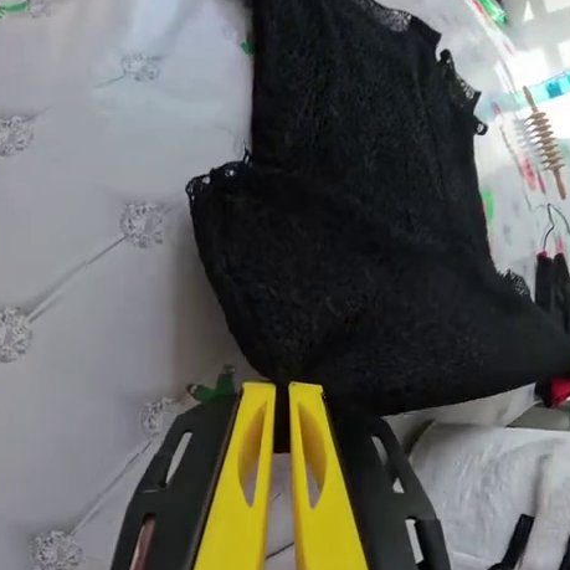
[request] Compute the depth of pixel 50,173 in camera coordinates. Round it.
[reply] Roughly 20 centimetres.
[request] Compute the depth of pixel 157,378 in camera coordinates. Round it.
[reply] Roughly 22 centimetres.
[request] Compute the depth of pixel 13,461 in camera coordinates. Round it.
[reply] Roughly 15 centimetres.
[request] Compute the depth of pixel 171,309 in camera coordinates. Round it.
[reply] Roughly 24 centimetres.
